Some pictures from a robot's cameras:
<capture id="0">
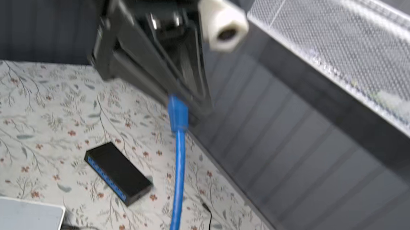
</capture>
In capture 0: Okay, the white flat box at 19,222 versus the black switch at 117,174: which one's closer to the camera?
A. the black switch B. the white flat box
B. the white flat box
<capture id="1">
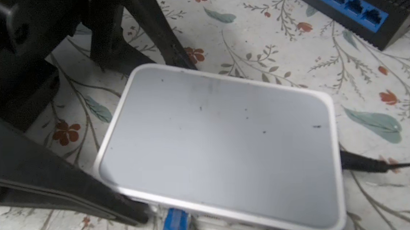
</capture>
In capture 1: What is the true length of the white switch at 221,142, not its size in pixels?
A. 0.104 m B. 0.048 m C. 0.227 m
A. 0.104 m
